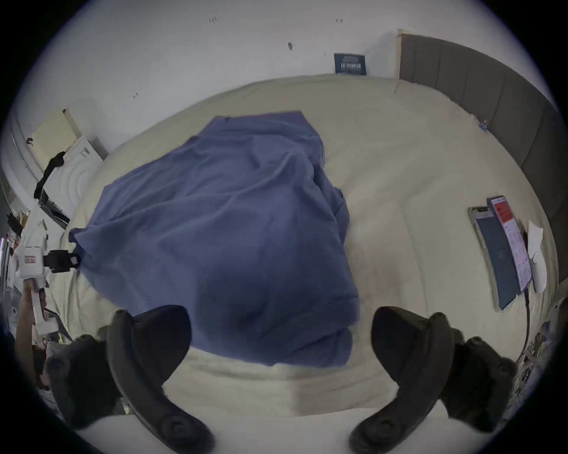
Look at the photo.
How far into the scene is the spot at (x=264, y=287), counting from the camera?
16.8 centimeters.
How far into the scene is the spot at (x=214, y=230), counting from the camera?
16.6 centimeters.
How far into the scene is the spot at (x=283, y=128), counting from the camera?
24.7 centimeters.
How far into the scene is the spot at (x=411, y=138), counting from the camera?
20.1 centimeters.
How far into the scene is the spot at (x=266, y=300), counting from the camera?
16.1 centimeters.
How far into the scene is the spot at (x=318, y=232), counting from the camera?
14.9 centimeters.
